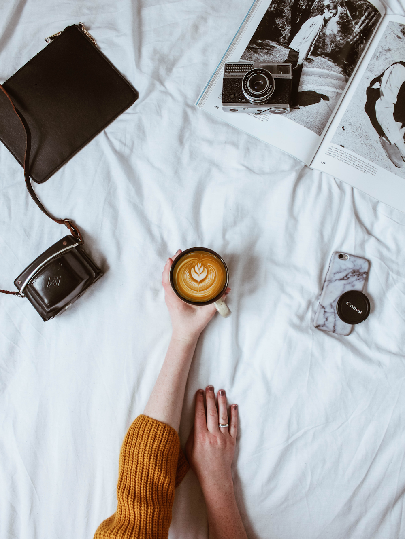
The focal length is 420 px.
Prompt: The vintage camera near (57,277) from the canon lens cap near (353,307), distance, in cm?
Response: 48.7 centimeters.

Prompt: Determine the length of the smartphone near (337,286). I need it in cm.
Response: 13.6 centimeters.

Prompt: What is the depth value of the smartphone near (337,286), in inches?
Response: 28.0 inches.

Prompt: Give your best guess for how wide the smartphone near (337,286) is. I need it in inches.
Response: 2.6 inches.

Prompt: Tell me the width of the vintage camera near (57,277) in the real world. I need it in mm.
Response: 119 millimeters.

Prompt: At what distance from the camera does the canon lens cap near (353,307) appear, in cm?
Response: 70.1 centimeters.

